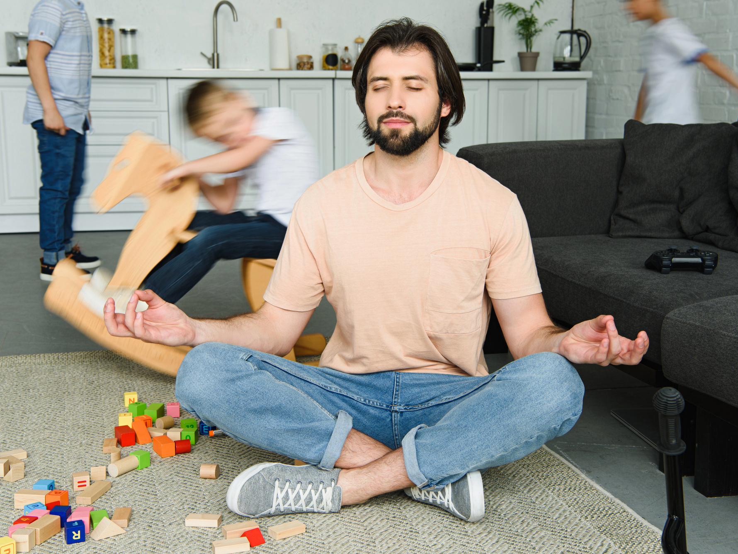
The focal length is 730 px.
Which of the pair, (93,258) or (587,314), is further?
(93,258)

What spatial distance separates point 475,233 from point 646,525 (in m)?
0.63

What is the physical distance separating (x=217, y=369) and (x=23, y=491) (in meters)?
0.48

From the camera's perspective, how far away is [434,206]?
1458 millimetres

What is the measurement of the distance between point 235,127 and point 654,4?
178 cm

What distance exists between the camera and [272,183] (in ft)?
7.06

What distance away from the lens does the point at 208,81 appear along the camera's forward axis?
85.2 inches

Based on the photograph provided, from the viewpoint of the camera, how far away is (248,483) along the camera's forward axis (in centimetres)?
133

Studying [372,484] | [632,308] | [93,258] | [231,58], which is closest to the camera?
[372,484]

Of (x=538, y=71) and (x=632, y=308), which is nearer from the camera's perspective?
(x=632, y=308)

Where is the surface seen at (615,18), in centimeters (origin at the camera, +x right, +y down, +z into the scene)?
(172, -180, 506)

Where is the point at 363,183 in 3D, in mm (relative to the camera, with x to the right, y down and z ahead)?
(-11, -190, 1486)

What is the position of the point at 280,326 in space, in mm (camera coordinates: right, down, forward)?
(-181, 101, 1495)

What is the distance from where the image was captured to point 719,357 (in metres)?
1.37

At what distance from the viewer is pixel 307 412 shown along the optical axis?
1357 mm

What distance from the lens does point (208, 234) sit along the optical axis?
6.64ft

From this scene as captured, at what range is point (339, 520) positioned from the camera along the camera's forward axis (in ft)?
4.47

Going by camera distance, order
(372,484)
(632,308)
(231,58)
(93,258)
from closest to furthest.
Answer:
(372,484) → (632,308) → (93,258) → (231,58)

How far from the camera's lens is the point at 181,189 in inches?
83.5

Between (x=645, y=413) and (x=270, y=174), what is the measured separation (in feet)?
4.07

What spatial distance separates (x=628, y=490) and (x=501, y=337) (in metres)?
0.78

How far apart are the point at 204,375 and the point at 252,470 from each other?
0.66 feet

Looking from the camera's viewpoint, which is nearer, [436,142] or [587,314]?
[436,142]
